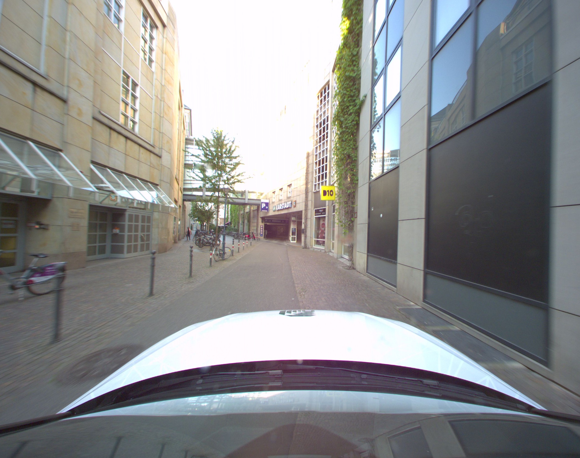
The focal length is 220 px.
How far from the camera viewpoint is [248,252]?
1565 centimetres

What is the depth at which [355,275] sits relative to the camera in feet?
23.8

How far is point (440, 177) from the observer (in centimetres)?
389

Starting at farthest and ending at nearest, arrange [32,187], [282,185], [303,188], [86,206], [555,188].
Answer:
[282,185] > [303,188] > [86,206] > [32,187] > [555,188]

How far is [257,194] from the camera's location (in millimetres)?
28732

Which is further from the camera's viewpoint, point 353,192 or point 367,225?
point 353,192

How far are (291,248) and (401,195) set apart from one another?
13182 mm

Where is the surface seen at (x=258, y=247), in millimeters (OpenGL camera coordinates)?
(-3125, -1719, -18971)

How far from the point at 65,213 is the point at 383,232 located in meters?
9.96

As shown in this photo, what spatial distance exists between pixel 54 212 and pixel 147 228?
4.96 metres

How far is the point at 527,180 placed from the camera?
8.07 ft

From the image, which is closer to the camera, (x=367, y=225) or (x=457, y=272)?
(x=457, y=272)

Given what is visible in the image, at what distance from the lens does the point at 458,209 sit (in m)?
3.42

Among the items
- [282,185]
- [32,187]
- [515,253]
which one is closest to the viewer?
[515,253]

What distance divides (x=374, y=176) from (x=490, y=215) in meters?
4.16

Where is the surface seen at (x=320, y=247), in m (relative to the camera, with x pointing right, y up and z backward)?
(2.05, -1.48, -16.64)

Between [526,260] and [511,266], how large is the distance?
19 centimetres

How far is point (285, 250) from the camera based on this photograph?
16390mm

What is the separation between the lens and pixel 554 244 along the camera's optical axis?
7.15ft

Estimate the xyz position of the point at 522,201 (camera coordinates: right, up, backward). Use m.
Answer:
(2.67, 0.30, -2.53)

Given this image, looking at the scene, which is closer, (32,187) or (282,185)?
(32,187)

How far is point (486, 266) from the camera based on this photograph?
295cm

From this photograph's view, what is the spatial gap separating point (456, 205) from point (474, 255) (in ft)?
2.74
